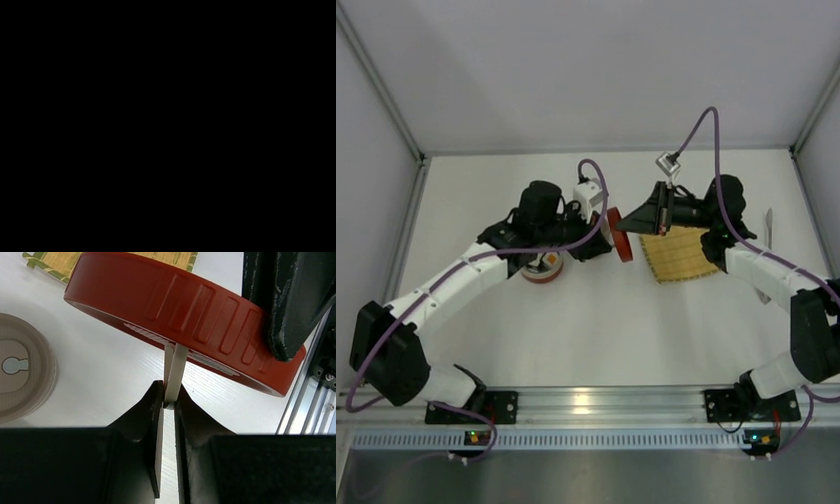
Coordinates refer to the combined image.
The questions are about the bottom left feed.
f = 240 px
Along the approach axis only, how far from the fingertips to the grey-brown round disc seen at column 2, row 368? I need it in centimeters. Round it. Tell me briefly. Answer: Approx. 6 cm.
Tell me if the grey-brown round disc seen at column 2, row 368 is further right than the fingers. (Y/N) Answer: N
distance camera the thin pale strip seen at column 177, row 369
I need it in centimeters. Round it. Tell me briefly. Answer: 11 cm or so.
